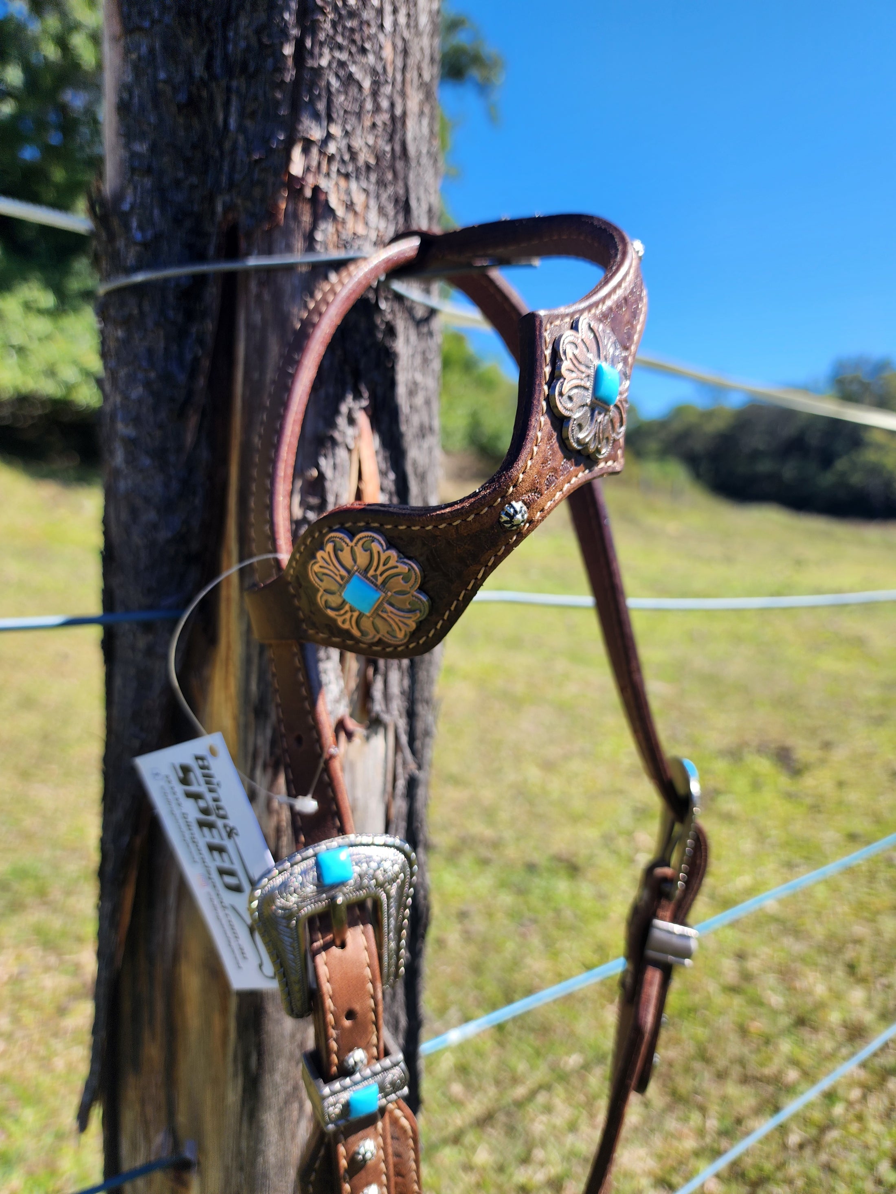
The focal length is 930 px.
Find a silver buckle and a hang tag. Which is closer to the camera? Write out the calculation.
Silver buckle: at (315, 898), depth ≈ 28.3 cm
Hang tag: at (213, 846), depth ≈ 34.1 cm
Depths: 28.3 < 34.1
Closer to the camera: silver buckle
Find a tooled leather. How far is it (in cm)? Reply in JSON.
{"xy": [519, 479], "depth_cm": 26.3}
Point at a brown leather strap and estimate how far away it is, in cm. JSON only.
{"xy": [621, 635], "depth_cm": 39.7}
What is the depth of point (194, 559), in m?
0.364
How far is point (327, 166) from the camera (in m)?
0.342
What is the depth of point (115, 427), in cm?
36.2
